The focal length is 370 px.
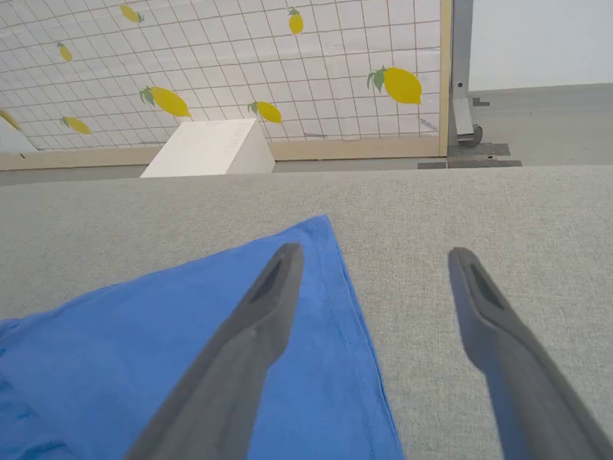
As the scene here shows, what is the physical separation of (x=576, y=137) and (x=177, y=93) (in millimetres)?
1004

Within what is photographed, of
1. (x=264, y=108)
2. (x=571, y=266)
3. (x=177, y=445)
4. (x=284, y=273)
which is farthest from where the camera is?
(x=264, y=108)

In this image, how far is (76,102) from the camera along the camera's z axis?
1071mm

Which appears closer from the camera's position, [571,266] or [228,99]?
[571,266]

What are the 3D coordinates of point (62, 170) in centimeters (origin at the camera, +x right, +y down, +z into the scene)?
(-80.8, -20.0, 132.9)

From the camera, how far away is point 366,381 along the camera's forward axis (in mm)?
238

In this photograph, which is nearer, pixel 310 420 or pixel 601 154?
pixel 310 420

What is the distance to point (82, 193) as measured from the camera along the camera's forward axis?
49.9cm

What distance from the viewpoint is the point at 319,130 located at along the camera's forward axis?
0.934 metres

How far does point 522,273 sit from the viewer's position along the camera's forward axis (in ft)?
0.857

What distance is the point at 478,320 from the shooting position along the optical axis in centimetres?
8.2

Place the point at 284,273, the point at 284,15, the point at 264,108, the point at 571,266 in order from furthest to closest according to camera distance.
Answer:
the point at 264,108 > the point at 284,15 > the point at 571,266 > the point at 284,273

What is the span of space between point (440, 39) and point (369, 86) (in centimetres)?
18.1

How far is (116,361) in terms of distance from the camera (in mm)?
300

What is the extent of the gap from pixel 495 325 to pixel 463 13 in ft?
2.982

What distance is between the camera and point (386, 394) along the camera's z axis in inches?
9.13

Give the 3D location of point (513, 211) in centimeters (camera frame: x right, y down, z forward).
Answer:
(18.6, -1.7, 30.6)

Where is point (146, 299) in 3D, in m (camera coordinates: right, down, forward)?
(-0.133, 0.058, 0.331)

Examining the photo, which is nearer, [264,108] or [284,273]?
[284,273]

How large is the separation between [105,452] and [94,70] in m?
0.988

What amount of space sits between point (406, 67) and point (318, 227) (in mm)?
568

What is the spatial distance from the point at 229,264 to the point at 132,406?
0.407ft

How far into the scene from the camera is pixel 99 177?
1227 mm
